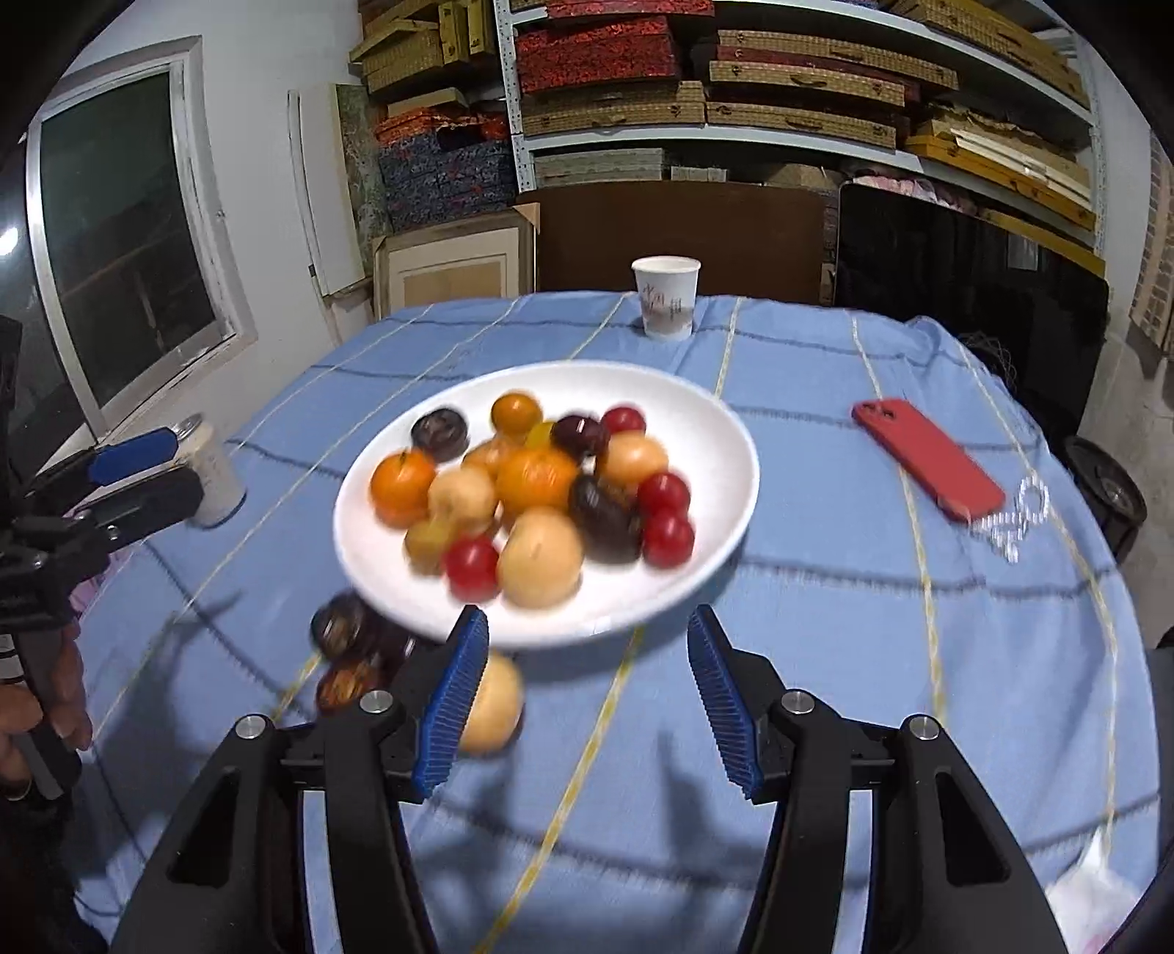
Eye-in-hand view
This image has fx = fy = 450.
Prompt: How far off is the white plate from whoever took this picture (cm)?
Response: 28.5

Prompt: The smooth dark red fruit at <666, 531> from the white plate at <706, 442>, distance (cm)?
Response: 9.6

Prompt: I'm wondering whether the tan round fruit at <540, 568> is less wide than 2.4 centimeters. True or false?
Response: False

